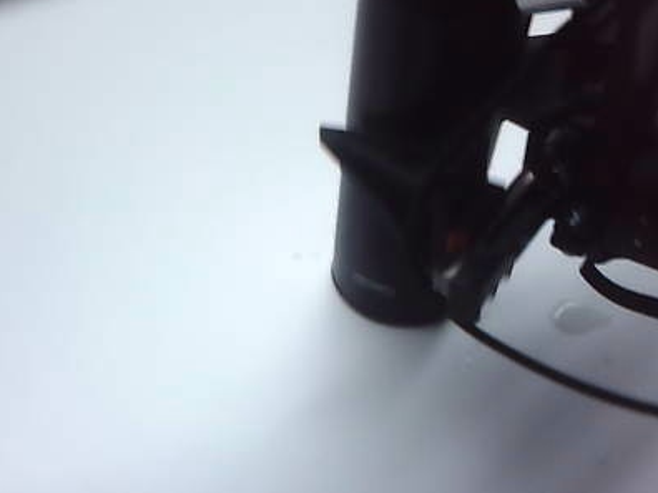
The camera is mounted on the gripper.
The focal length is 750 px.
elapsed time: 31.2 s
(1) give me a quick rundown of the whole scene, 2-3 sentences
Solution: A dark cylindrical object stands on a plain white surface, with black gripper-like hardware in front of it and to its right. A thin black cable curves off toward the lower right, near a small clear spot that looks like a droplet. The image is somewhat blurry and the left side is mostly empty.
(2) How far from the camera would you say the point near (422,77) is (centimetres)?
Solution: 26.0cm
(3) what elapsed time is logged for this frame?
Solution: 31.2 s
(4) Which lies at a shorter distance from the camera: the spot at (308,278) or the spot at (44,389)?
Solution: the spot at (44,389)
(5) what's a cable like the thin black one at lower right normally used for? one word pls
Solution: Wiring
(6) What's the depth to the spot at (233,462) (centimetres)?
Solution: 31.5cm
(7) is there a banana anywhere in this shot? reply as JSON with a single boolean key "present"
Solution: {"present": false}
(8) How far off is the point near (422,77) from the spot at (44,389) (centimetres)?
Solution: 21.0cm
